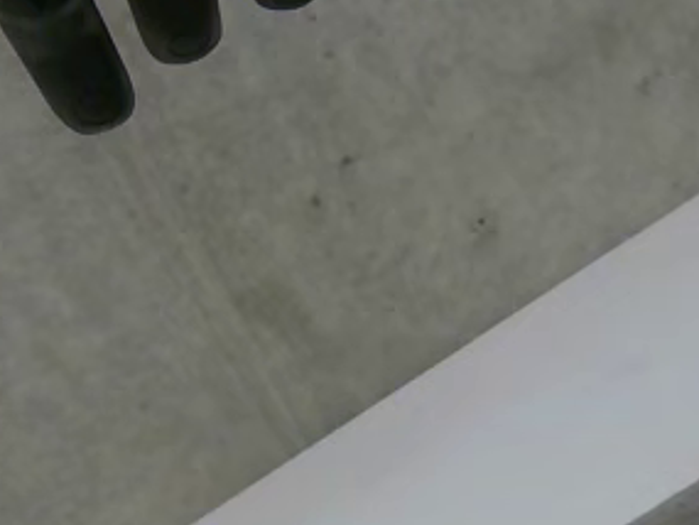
Guess how far point <452, 290> is from the lens. I need it in metres. Format: JSON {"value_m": 0.754}
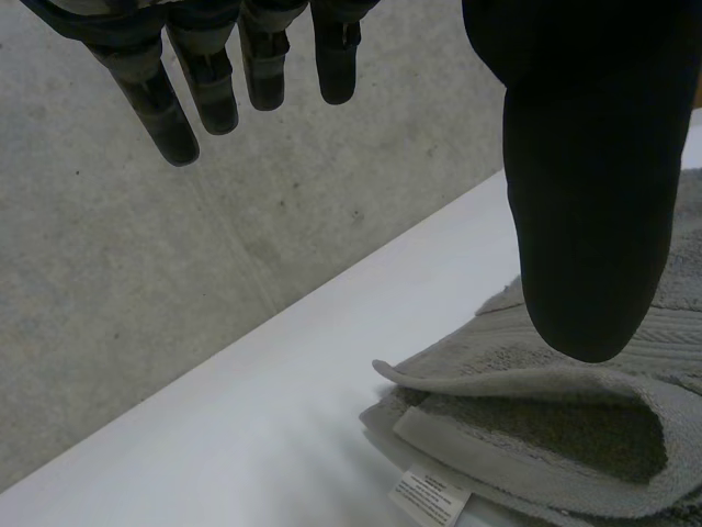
Guess how far point <271, 203> is from the lens. I need it in metres. Format: JSON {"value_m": 0.698}
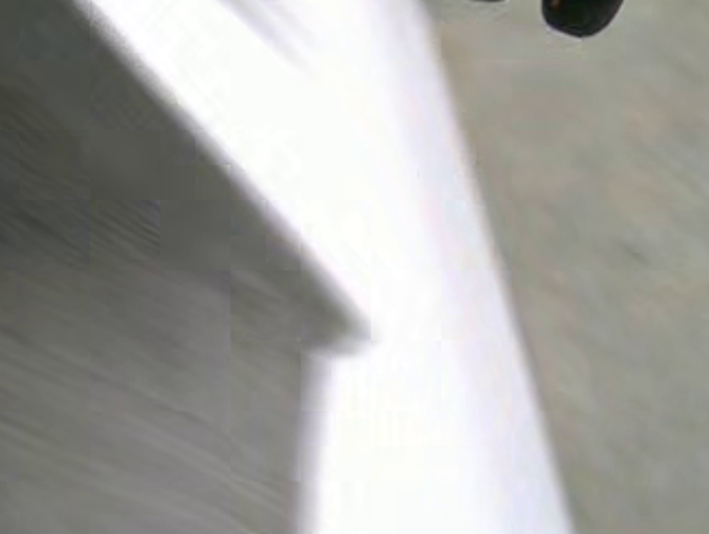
Guess how far point <628, 466> is from the lens. I need it in metres. Format: JSON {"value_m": 0.645}
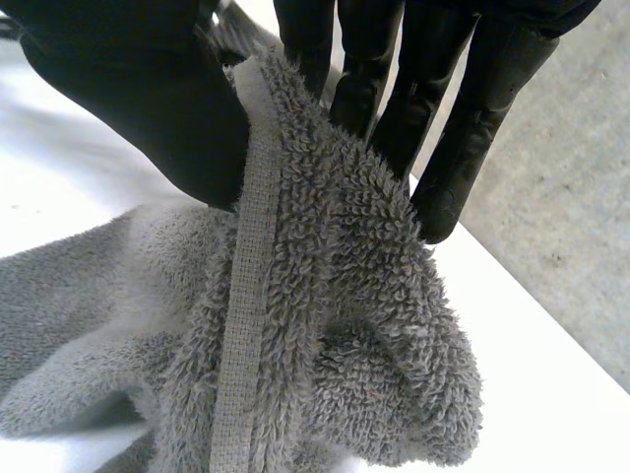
Guess how far point <610, 365> is from the lens. I need it in metres. Format: JSON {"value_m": 0.611}
